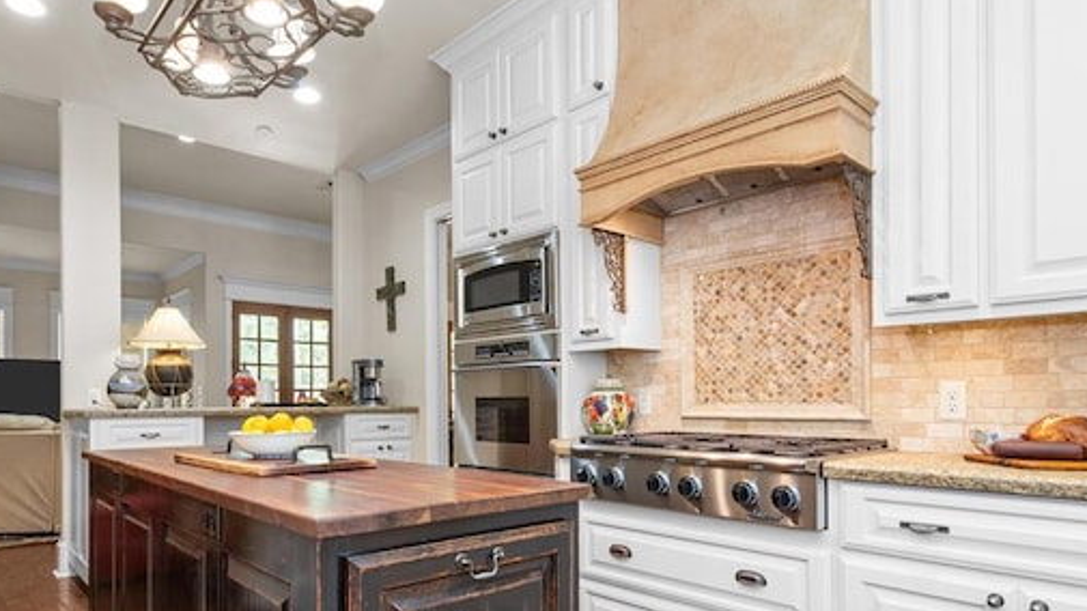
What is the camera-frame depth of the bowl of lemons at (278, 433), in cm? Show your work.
Edges: (229, 435), (315, 435)
Real size across the line of sight ~ 23.8 cm
Apparent size = 315 - 229 = 86 px
Focal length ~ 700 px
Depth = focal length * real size / apparent size = 700 * 23.8 / 86 = 193.7 cm
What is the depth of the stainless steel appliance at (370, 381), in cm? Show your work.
Edges: (367, 358), (367, 404)
Real size across the line of sight ~ 32.7 cm
Apparent size = 404 - 358 = 46 px
Depth = focal length * real size / apparent size = 700 * 32.7 / 46 = 497.6 cm
